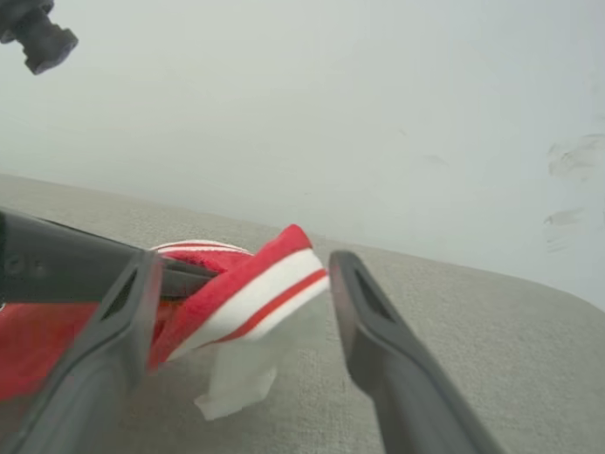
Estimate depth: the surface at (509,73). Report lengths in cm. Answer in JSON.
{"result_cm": 60.6}

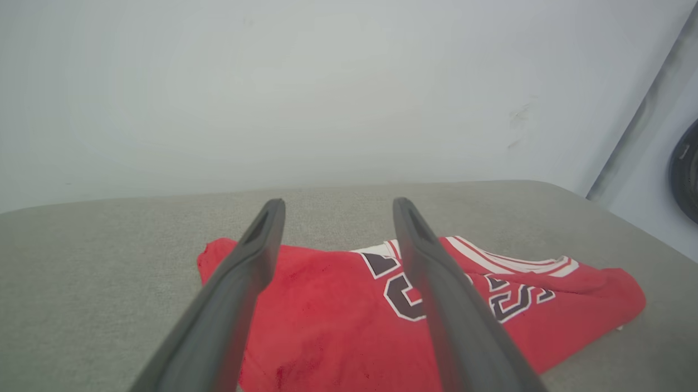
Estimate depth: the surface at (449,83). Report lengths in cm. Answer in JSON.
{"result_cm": 66.1}

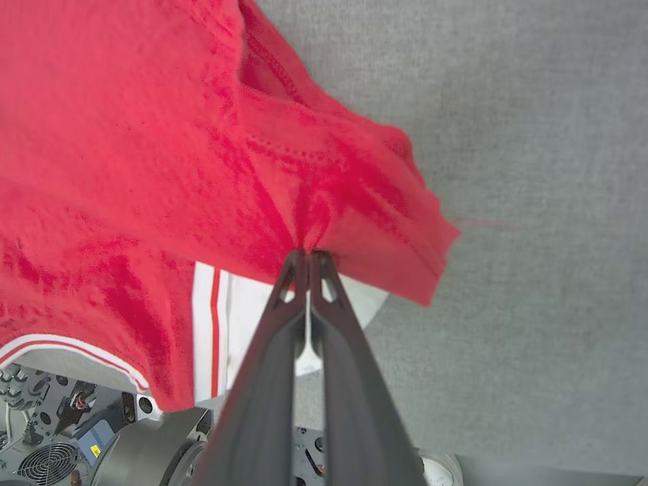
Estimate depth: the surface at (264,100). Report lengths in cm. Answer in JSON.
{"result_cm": 13.4}

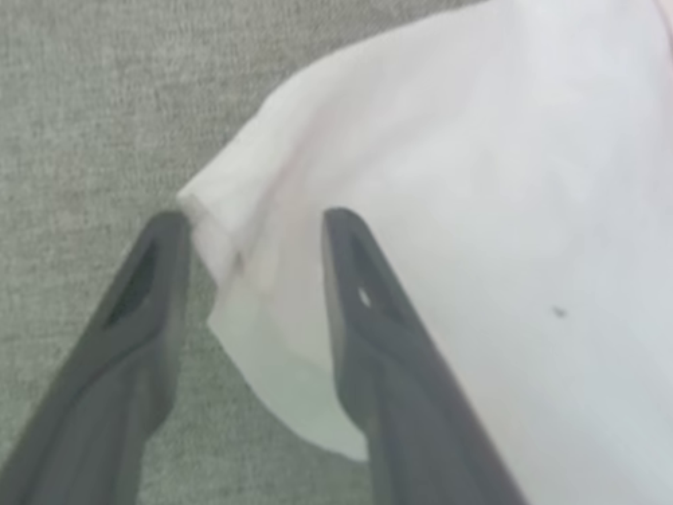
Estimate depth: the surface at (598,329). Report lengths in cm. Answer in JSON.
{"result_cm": 13.9}

